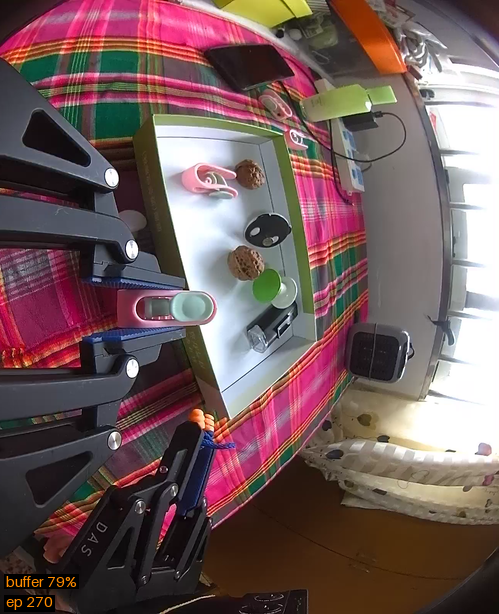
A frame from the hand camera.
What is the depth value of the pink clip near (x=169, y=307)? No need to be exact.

0.11 metres.

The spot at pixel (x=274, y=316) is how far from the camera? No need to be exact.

0.24 metres.

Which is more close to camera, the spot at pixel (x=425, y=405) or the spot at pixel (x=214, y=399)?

The spot at pixel (x=214, y=399).

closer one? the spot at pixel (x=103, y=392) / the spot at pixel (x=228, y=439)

The spot at pixel (x=103, y=392).

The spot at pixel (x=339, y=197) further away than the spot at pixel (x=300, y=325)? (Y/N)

Y.

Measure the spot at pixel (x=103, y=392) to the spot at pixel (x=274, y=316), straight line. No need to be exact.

0.19 metres.

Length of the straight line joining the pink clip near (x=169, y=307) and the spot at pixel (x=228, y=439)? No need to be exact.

0.20 metres.

